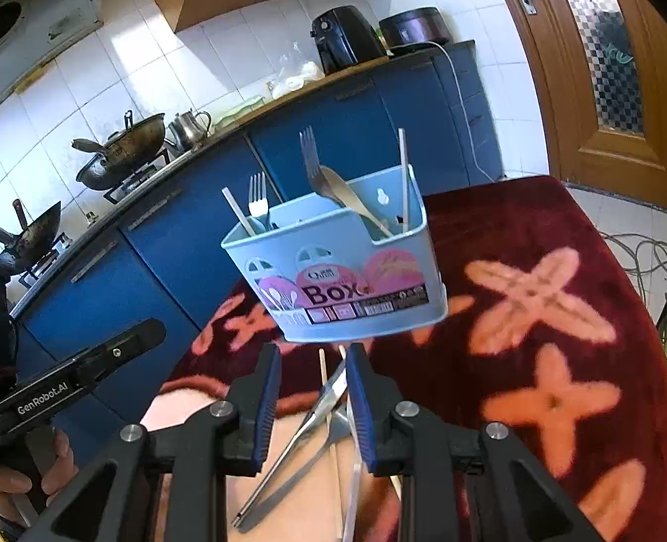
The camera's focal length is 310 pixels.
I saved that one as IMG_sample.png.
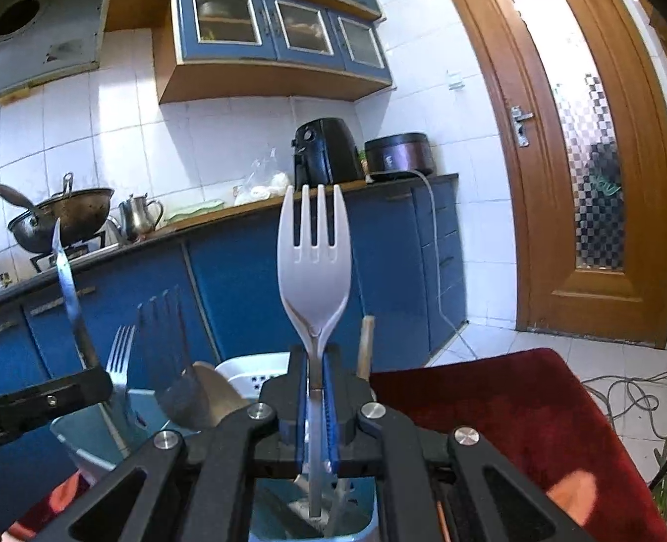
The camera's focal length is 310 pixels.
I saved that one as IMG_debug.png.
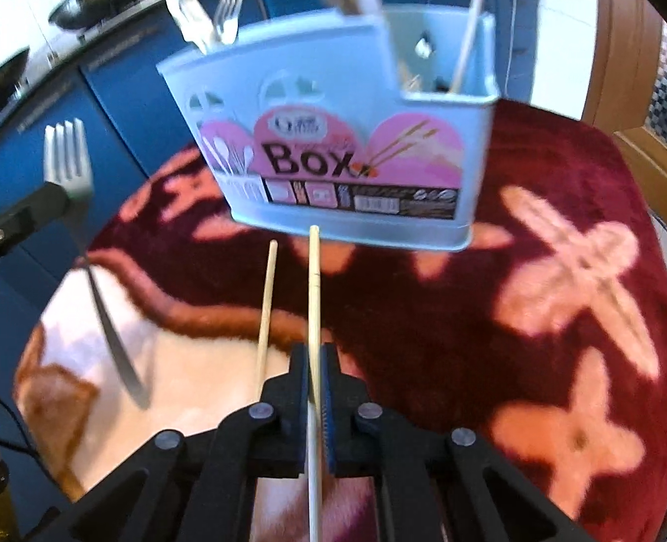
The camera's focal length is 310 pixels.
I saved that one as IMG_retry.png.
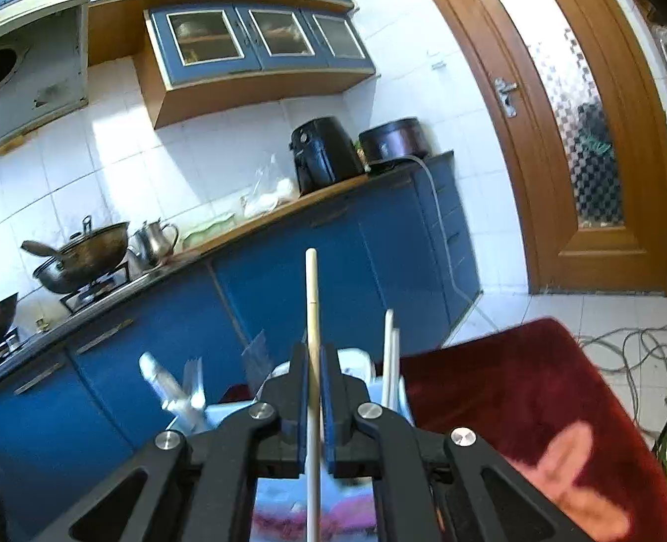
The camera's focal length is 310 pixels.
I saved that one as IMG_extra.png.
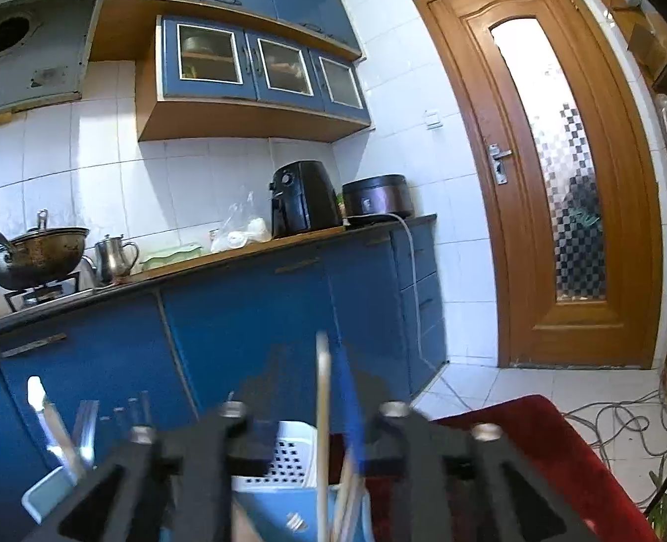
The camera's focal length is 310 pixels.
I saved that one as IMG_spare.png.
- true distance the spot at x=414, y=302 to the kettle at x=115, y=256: 114.6 centimeters
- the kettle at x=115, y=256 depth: 76.6 centimeters
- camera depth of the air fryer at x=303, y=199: 106.9 centimeters
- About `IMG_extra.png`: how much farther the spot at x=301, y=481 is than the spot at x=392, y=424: 7.7 centimeters
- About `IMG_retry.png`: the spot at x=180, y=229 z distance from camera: 24.3 centimeters
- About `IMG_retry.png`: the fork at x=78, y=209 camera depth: 10.5 centimeters
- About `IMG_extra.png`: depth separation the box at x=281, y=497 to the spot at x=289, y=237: 61.6 centimeters
